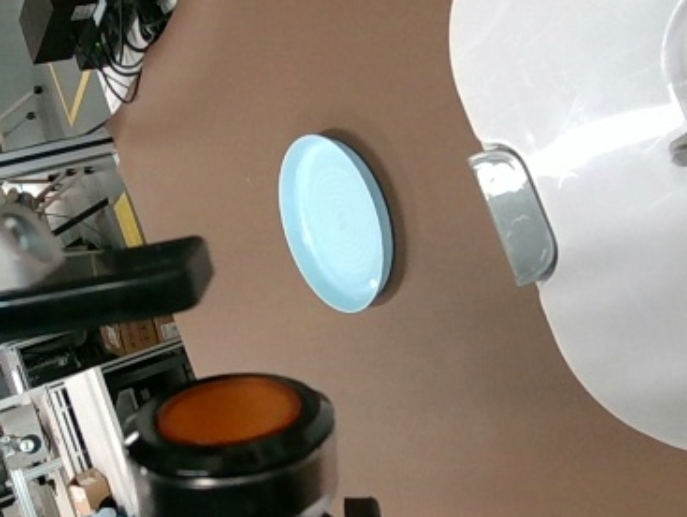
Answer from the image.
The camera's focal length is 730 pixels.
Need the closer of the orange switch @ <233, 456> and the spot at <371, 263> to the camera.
the orange switch @ <233, 456>
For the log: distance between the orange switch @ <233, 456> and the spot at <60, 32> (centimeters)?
approx. 114 cm
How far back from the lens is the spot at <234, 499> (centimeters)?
approx. 11 cm
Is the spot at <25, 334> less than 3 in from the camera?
nope
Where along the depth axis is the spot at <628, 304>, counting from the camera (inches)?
approx. 12 in
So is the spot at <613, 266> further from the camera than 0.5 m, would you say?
nope
